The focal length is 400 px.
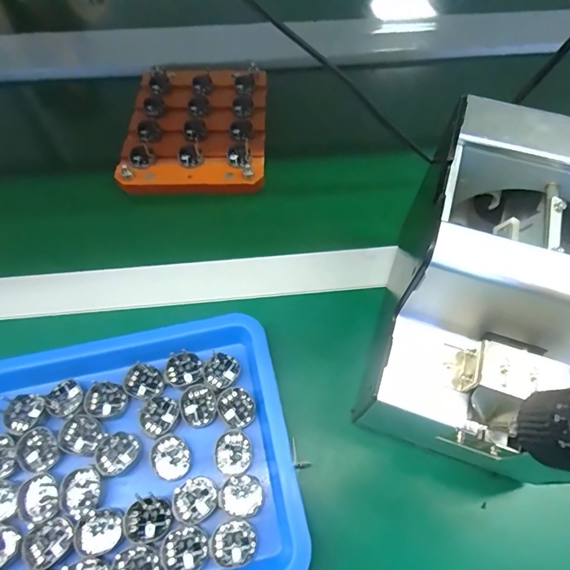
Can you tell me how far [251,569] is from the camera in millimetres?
238

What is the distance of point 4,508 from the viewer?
25.4cm

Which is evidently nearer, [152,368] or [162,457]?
[162,457]

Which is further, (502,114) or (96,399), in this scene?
(96,399)

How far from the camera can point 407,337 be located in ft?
0.785

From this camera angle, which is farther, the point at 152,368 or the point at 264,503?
the point at 152,368

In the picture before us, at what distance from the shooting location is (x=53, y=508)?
0.254 m

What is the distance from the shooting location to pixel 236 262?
0.356 metres

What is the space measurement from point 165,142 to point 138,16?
48.2 centimetres

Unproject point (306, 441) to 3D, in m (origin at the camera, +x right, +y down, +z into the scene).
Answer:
(0.016, 0.118, 0.304)

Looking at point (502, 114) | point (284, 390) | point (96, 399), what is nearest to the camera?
point (502, 114)

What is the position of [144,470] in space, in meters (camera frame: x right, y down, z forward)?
(-0.094, 0.124, 0.269)

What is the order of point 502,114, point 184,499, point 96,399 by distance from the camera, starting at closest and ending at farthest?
point 502,114 → point 184,499 → point 96,399

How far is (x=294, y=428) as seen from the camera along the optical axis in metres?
0.311

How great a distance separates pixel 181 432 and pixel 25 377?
0.119 metres

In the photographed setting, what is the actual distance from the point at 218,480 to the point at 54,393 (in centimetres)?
13.4

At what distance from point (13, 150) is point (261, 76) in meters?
0.822

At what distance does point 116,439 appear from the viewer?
273mm

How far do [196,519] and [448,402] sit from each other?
171 mm

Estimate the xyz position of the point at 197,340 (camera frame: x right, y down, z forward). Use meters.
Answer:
(-0.066, 0.042, 0.304)

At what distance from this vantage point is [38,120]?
89.9 cm

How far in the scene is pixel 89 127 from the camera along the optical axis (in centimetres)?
103.9

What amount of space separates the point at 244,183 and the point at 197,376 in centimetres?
20.0
